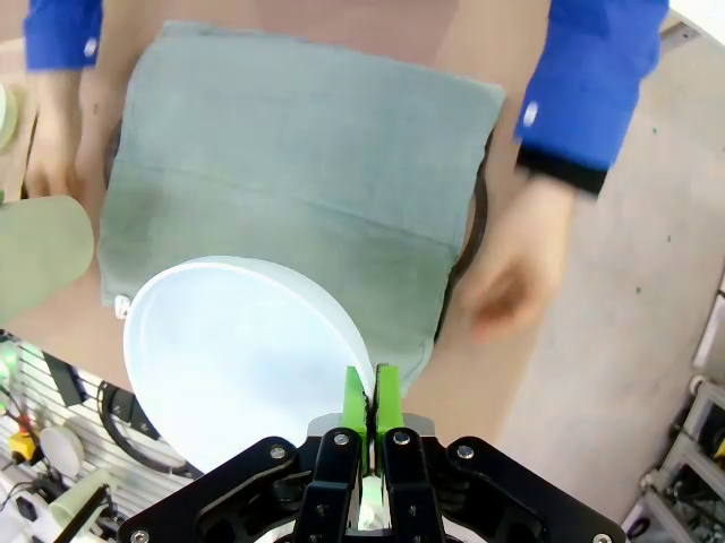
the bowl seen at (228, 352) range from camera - 16.8 cm
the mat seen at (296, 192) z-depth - 41.4 cm
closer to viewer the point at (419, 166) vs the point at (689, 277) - the point at (419, 166)
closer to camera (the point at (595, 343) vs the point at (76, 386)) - the point at (76, 386)
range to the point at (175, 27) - 38.8 cm
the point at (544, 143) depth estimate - 27.2 cm
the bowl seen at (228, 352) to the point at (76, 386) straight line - 70.8 cm
